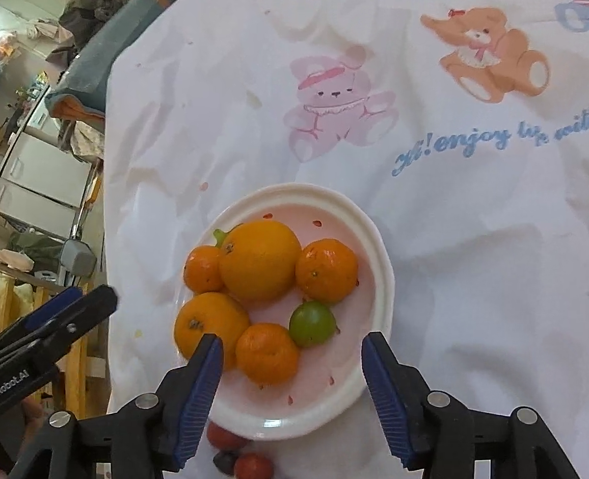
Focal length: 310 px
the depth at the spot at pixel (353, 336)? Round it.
It's 20 cm away.
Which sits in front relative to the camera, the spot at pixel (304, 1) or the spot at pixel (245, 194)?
The closer one is the spot at pixel (245, 194).
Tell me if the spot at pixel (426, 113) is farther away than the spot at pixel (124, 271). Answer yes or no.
no
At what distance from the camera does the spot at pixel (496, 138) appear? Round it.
18 cm from the camera.
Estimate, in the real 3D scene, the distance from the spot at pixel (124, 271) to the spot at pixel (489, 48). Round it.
About 46 cm apart.
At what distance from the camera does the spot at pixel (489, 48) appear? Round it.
The spot at pixel (489, 48) sits about 20 cm away.
